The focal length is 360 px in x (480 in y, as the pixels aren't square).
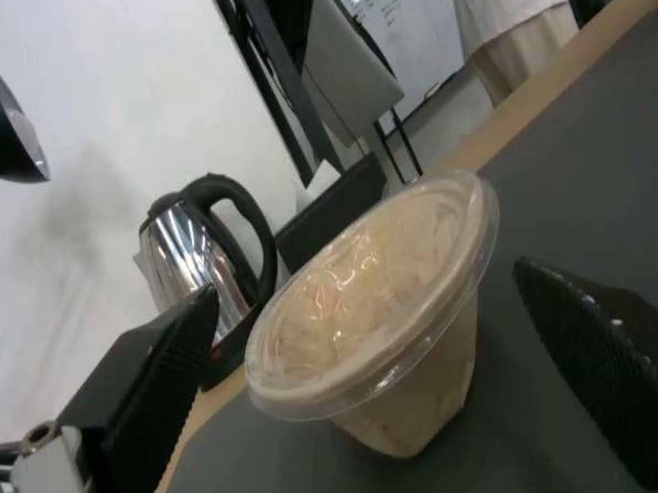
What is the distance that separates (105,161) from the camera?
655 mm

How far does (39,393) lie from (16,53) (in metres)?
0.466

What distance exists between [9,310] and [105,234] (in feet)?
0.654

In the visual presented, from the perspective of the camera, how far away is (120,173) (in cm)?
66.3

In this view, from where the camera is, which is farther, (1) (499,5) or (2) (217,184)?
(1) (499,5)

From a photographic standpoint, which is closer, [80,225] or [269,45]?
[80,225]

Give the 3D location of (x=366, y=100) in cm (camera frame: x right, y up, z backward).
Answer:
(20.1, 58.4, -190.3)

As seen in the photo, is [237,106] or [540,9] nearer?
[237,106]

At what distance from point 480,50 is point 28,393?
1.475 meters

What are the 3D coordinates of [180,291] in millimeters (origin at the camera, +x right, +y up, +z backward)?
(-231, -53, -559)

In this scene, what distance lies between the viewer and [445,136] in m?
2.905

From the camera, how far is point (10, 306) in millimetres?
656

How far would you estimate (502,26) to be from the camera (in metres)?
1.179

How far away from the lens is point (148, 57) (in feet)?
2.125

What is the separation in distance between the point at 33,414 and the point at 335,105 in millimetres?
1652

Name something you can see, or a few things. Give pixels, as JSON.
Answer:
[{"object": "bowl", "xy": [378, 305]}]

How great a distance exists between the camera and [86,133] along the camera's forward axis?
64.4 centimetres

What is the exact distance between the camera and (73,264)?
667 millimetres
